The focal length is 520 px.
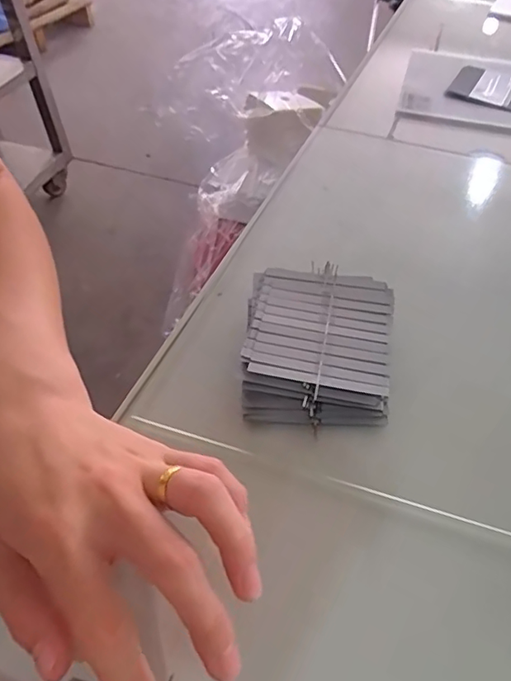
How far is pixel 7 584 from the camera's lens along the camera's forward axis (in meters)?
0.216

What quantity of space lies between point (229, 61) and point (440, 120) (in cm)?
46.7

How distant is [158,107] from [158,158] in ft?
4.549

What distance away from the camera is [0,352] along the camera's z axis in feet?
0.926

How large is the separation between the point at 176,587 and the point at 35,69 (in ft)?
5.411

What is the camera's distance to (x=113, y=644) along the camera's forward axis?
0.644 feet

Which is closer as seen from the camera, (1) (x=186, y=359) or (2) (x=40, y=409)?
(2) (x=40, y=409)

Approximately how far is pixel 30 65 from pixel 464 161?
141.6 centimetres

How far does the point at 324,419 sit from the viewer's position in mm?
286

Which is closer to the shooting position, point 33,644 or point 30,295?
point 33,644

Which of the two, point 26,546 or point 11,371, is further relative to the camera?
point 11,371

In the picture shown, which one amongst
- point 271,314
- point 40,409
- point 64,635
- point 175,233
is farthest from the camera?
point 175,233

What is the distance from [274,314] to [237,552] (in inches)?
5.95

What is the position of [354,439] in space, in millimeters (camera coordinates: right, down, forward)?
(55, 54, 282)

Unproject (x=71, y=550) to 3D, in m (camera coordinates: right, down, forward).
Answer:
(-0.067, 0.078, 0.203)

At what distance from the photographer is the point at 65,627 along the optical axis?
200mm

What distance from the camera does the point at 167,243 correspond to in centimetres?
156.2

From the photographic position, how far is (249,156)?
0.909 meters

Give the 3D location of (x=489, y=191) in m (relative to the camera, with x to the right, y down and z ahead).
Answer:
(0.231, -0.147, 0.491)

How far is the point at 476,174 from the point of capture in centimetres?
47.6

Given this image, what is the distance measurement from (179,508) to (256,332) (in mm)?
119

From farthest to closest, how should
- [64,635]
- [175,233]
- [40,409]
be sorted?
1. [175,233]
2. [40,409]
3. [64,635]

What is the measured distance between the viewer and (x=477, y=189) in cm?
49.6
